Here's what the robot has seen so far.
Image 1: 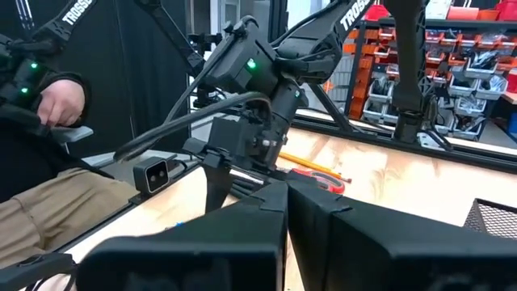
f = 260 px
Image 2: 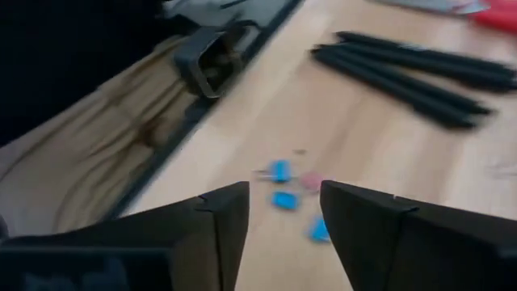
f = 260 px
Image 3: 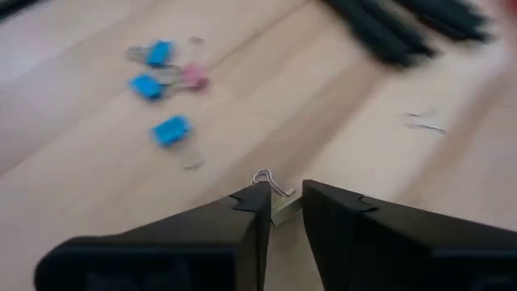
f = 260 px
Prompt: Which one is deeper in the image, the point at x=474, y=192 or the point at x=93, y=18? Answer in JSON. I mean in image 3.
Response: {"result": "point at x=93, y=18"}

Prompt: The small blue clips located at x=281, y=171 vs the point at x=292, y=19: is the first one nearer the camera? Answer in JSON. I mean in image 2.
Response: {"result": true}

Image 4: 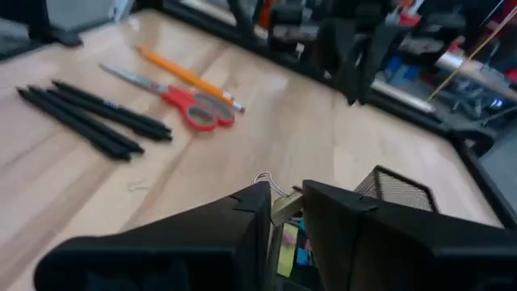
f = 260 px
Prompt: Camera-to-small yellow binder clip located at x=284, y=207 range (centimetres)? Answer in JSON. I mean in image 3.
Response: {"result_cm": 10.8}

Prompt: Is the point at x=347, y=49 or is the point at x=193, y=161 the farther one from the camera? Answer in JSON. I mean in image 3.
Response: {"result": "point at x=347, y=49"}

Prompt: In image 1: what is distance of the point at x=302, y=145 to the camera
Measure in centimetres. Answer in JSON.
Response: {"result_cm": 63.3}

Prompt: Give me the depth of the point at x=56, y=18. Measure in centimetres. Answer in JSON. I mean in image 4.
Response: {"result_cm": 39.2}

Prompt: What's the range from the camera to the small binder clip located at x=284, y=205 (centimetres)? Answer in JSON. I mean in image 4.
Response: {"result_cm": 10.6}

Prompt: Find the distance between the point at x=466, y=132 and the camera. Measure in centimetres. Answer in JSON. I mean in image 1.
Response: {"result_cm": 182.6}

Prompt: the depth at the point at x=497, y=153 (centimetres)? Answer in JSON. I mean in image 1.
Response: {"result_cm": 60.0}

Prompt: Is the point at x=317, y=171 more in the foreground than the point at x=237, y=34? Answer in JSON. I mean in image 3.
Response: {"result": true}

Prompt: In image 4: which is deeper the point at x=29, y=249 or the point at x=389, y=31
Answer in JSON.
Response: {"result": "point at x=389, y=31"}

